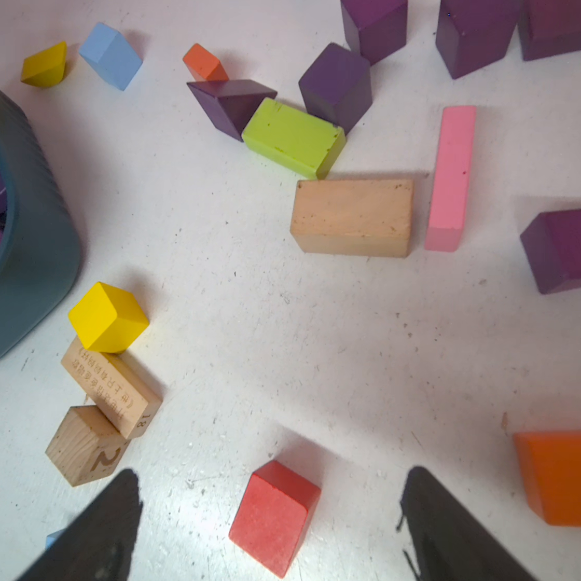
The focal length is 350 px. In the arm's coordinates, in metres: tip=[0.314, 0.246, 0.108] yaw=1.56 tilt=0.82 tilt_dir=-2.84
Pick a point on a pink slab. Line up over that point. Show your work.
Pink slab: at (451, 177)
Spot straight below the gripper: (331, 450)
Offset right in the image ≈ 0.070 m
Offset up in the image ≈ 0.120 m
Image right, in the arm's axes = (cos(yaw), sin(yaw)) = (cos(1.56), sin(1.56)) = (0.011, 1.000)
Image up, in the arm's axes = (-sin(yaw), cos(yaw)) = (-1.000, 0.011)
Move = offset right × image right + offset up × image up = 0.070 × (0.011, 1.000) + 0.120 × (-1.000, 0.011) = (-0.119, 0.071) m
Goal = tip + move = (0.314, 0.246) + (-0.119, 0.071) = (0.195, 0.317) m
Length of the move = √((-0.119)² + 0.071²) = 0.139 m
Already lined up (within 0.02 m)? 0.139 ≥ 0.02, so no
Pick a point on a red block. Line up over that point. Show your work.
Red block: at (278, 503)
Spot straight below the gripper: (331, 450)
Offset right in the image ≈ -0.020 m
Offset up in the image ≈ -0.019 m
Image right, in the arm's axes = (cos(yaw), sin(yaw)) = (cos(1.56), sin(1.56)) = (0.011, 1.000)
Image up, in the arm's axes = (-sin(yaw), cos(yaw)) = (-1.000, 0.011)
Move = offset right × image right + offset up × image up = -0.020 × (0.011, 1.000) + (-0.019) × (-1.000, 0.011) = (0.019, -0.020) m
Goal = tip + move = (0.314, 0.246) + (0.019, -0.020) = (0.333, 0.226) m
Length of the move = √(0.019² + (-0.020)²) = 0.028 m
Already lined up (within 0.02 m)? 0.028 ≥ 0.02, so no
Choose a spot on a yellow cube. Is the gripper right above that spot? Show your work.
Yellow cube: at (109, 319)
Spot straight below the gripper: (331, 450)
Offset right in the image ≈ -0.129 m
Offset up in the image ≈ 0.068 m
Image right, in the arm's axes = (cos(yaw), sin(yaw)) = (cos(1.56), sin(1.56)) = (0.011, 1.000)
Image up, in the arm's axes = (-sin(yaw), cos(yaw)) = (-1.000, 0.011)
Move = offset right × image right + offset up × image up = -0.129 × (0.011, 1.000) + 0.068 × (-1.000, 0.011) = (-0.069, -0.128) m
Goal = tip + move = (0.314, 0.246) + (-0.069, -0.128) = (0.245, 0.118) m
Length of the move = √((-0.069)² + (-0.128)²) = 0.145 m
Lined up (within 0.02 m)? 0.145 ≥ 0.02, so no
